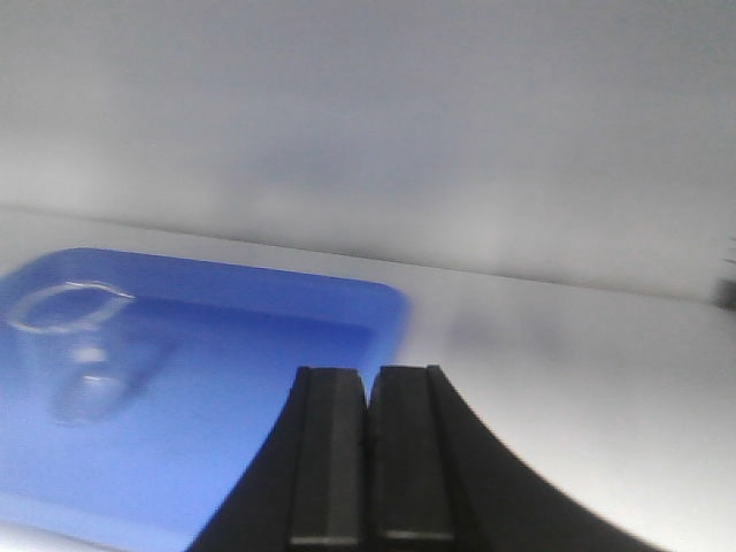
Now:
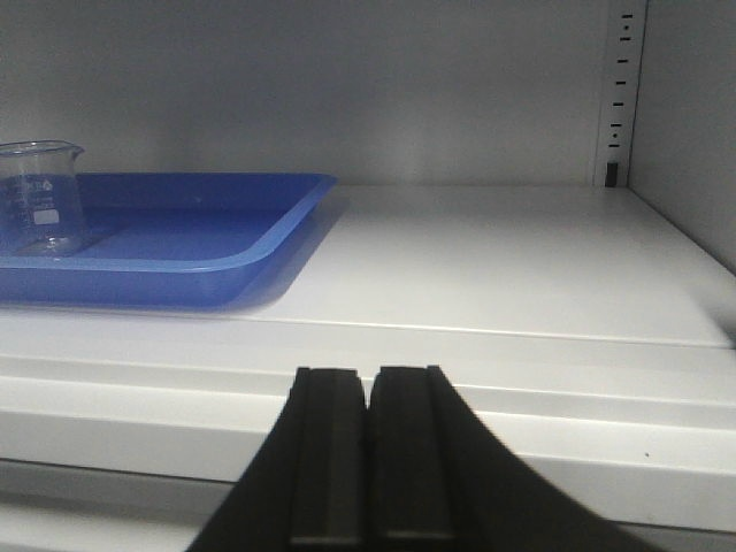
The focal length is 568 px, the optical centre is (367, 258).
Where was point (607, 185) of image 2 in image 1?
[720, 302]
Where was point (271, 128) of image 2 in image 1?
[340, 195]
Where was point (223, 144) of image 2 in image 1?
[287, 206]
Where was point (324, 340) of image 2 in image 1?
out of view
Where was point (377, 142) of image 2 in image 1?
[456, 222]
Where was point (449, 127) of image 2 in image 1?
[540, 215]
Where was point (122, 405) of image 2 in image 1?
out of view
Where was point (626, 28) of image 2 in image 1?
out of view
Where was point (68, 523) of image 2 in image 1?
out of view
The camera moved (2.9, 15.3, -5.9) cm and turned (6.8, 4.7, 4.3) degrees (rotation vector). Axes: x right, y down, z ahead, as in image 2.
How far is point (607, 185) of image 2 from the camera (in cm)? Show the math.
In image 1: (720, 302)
Lens distortion: small
Corrected for the turn = (720, 302) rotated by (-6.8, -4.7, -4.3) degrees = (667, 343)
Disparity in y = 343 − 185 = 158 px
Pixels from centre = 343 − 258 = 85 px
Depth = (focal length × move down − pixels from centre × move ahead) ÷ disparity = (568 × 15.3 − 85 × (-5.9)) ÷ 158 = (8690.4 − (-501.5)) ÷ 158 = 9191.9 ÷ 158 = 58.2 cm
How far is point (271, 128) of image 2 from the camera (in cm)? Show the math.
In image 1: (340, 195)
Lens distortion: small
Corrected for the turn = (340, 195) rotated by (-6.8, -4.7, -4.3) degrees = (291, 266)
Disparity in y = 266 − 128 = 138 px
Pixels from centre = 266 − 258 = 8 px
Depth = (focal length × move down − pixels from centre × move ahead) ÷ disparity = (568 × 15.3 − 8 × (-5.9)) ÷ 138 = (8690.4 − (-47.2)) ÷ 138 = 8737.6 ÷ 138 = 63.3 cm
